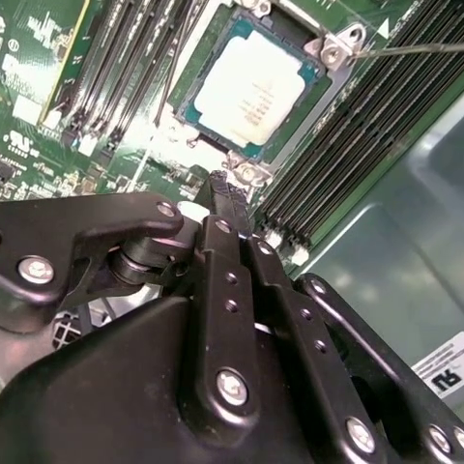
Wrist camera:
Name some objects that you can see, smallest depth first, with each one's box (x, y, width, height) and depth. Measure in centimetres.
black memory slot: [82, 1, 58, 120], 17.4 cm
black memory slot: [94, 0, 74, 134], 17.5 cm
black memory slot: [67, 1, 57, 113], 18.3 cm
black memory slot: [111, 1, 80, 143], 19.7 cm

